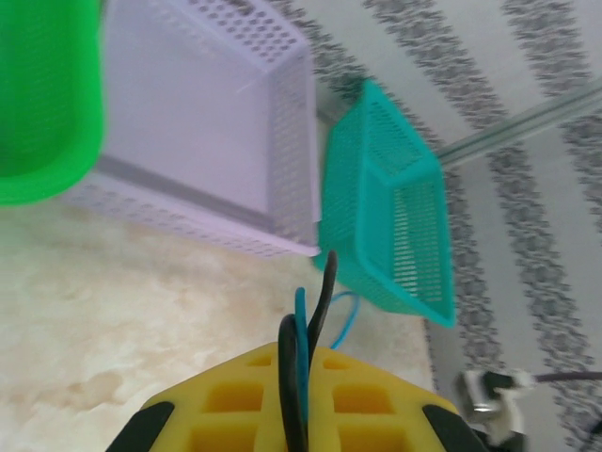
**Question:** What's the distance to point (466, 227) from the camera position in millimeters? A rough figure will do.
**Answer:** 782 millimeters

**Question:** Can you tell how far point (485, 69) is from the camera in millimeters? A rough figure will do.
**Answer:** 618 millimeters

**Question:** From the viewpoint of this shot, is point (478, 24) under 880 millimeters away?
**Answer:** yes

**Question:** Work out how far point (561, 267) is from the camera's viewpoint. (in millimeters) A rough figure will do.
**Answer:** 647 millimeters

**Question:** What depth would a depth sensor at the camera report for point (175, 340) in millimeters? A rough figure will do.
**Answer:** 346 millimeters

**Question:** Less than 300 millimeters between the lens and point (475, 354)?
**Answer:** no

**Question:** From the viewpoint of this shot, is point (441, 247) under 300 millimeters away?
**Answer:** no

